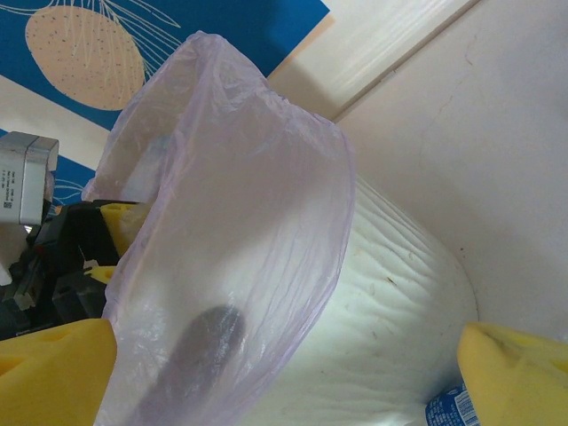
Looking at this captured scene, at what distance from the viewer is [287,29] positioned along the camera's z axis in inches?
20.05

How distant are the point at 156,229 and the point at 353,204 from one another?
0.103m

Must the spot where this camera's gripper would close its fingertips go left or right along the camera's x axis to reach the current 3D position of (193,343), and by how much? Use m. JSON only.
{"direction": "left", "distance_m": 0.034}

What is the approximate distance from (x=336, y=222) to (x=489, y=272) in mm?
224

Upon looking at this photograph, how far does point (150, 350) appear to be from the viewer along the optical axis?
0.122 meters

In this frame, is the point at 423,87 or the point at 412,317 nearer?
the point at 412,317

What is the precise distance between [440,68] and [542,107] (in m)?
0.159

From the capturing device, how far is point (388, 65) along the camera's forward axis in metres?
0.553

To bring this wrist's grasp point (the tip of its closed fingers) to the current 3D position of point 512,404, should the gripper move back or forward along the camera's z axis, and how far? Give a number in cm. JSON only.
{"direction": "back", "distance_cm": 2.0}

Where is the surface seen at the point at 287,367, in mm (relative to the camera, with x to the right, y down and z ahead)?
(2, 74, 165)

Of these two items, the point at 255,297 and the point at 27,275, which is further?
the point at 27,275

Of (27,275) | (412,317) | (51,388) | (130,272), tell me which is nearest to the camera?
(51,388)

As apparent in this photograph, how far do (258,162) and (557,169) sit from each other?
11.86 inches

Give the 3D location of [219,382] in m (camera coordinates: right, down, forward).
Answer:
(-0.025, 0.068, 0.140)

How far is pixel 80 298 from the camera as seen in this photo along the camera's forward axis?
0.522 ft

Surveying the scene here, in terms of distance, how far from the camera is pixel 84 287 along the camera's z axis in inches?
6.36

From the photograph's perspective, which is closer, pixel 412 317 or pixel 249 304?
pixel 249 304

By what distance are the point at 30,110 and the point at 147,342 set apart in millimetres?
666

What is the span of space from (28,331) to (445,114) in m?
0.449

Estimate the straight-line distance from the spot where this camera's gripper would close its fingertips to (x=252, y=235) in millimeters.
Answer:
50

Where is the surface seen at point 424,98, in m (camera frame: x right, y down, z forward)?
(0.189, -0.152, 0.461)

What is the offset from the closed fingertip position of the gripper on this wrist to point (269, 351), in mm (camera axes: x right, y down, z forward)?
(-7, 26, 55)

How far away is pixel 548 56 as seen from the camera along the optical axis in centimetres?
35.4

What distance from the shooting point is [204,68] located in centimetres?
15.0

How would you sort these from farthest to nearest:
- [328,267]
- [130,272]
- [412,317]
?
[412,317] → [328,267] → [130,272]

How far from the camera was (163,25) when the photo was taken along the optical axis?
19.70 inches

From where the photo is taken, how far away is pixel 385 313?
208 millimetres
